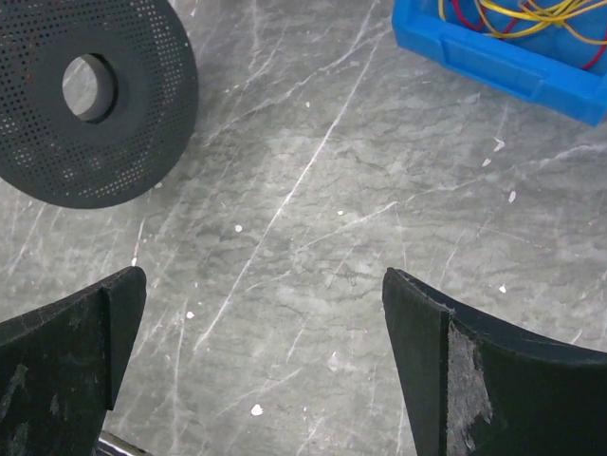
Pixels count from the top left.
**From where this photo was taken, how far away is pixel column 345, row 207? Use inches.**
about 13.8in

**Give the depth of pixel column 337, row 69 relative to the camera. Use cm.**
about 37.6cm

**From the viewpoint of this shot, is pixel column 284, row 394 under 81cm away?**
yep

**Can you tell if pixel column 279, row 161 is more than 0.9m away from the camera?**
nope

